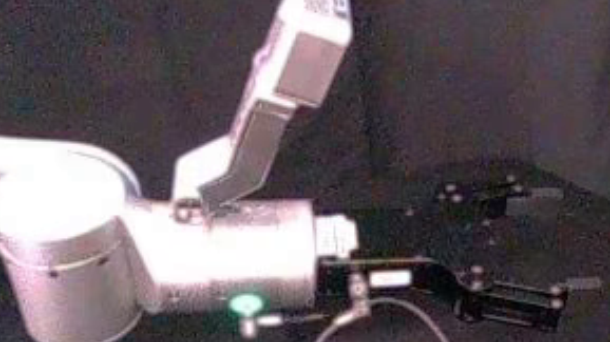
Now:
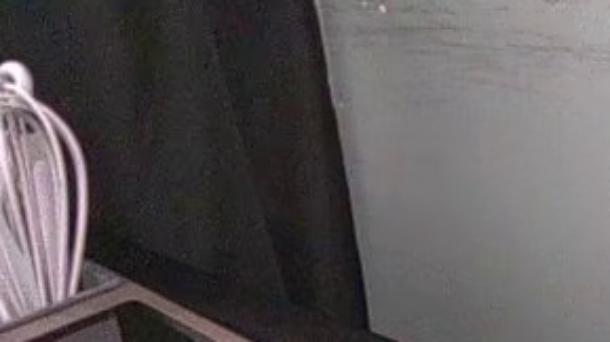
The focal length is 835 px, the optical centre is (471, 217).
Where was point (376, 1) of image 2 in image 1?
out of view
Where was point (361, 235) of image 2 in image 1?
out of view
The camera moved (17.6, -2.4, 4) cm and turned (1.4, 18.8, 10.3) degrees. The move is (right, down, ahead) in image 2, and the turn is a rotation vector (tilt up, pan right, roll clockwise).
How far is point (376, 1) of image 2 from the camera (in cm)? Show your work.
In image 1: out of view, so can't triangulate
Depth by eye ≈ 88.5 cm
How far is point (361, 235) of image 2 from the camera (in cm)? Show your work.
In image 1: out of view, so can't triangulate
Depth by eye ≈ 103.3 cm
